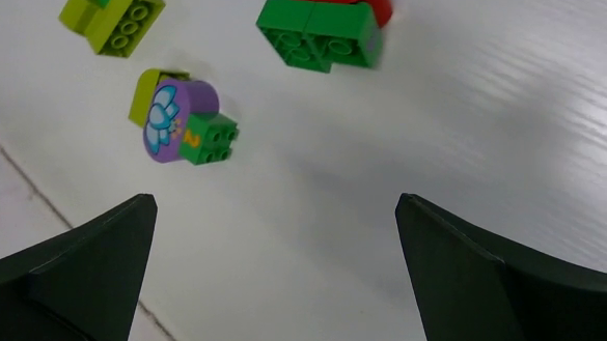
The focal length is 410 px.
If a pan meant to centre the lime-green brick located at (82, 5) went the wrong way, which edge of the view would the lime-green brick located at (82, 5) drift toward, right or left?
left
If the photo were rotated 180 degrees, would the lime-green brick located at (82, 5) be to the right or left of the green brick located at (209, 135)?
right
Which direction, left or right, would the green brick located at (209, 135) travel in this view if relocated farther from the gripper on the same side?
left
